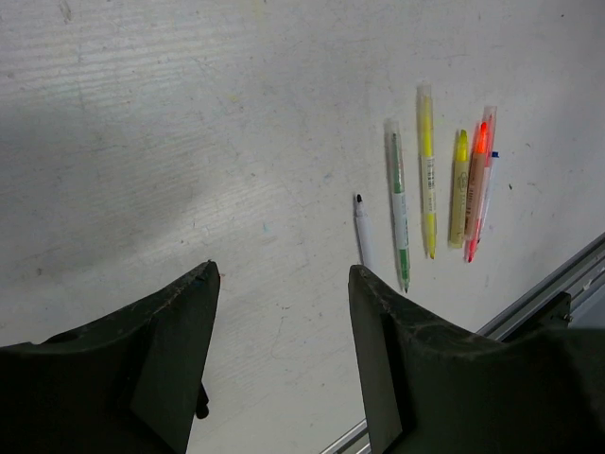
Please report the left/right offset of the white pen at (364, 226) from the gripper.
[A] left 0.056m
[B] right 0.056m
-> B
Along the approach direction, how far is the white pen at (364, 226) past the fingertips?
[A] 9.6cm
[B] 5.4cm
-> A
